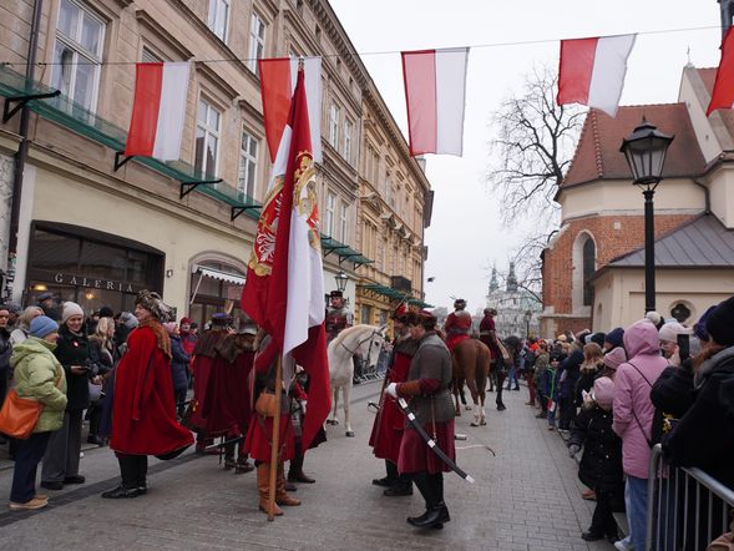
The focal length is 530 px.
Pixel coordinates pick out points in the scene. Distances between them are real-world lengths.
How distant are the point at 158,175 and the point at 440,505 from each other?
1065cm

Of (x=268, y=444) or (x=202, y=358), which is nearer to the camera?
(x=268, y=444)

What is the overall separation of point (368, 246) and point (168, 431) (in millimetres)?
25130

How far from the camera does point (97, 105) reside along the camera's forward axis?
10.7 meters

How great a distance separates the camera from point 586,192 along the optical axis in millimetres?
29539

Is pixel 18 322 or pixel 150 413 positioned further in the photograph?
pixel 18 322

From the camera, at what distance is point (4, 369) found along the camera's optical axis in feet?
19.4

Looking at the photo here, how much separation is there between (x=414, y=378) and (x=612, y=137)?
30446 millimetres

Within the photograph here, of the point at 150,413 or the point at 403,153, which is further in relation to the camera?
the point at 403,153

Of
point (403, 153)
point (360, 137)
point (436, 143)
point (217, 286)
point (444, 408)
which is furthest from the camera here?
point (403, 153)

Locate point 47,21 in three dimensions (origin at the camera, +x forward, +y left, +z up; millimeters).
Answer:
(9347, 5703, 4532)

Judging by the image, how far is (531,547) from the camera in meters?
4.33

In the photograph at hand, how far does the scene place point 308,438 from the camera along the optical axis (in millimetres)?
5017

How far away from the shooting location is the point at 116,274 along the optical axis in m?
11.6

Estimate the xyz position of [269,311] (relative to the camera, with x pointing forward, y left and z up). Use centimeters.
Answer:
(499, 92, -34)

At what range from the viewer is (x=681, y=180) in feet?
92.2

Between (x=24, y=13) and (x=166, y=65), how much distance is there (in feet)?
7.68

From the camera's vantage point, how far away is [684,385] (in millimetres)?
2957

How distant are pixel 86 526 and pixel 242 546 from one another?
4.51 ft

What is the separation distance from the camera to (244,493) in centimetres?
543

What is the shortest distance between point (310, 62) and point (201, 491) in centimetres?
671

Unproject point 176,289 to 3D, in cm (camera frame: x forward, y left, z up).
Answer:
(1323, 481, -36)

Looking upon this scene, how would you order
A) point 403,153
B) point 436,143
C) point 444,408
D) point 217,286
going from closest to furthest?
point 444,408, point 436,143, point 217,286, point 403,153
